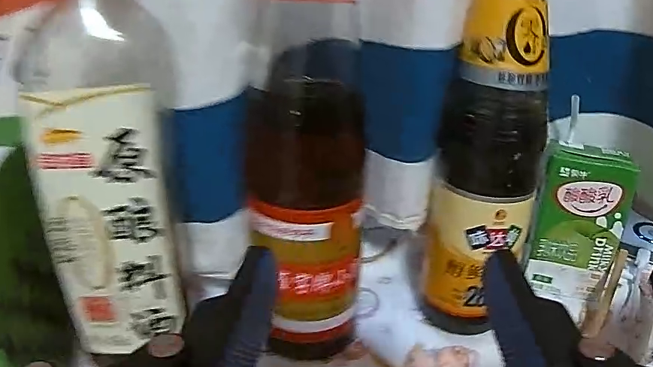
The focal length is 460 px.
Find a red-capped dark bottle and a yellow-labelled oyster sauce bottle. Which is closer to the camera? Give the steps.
Red-capped dark bottle: at (308, 162), depth ≈ 20.8 cm
Yellow-labelled oyster sauce bottle: at (492, 162), depth ≈ 23.3 cm
Depths: 20.8 < 23.3
Answer: red-capped dark bottle
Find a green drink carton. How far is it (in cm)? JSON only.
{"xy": [586, 222], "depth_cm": 29.3}
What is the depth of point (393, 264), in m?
0.334
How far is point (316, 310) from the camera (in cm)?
22.9
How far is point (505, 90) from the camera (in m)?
0.224
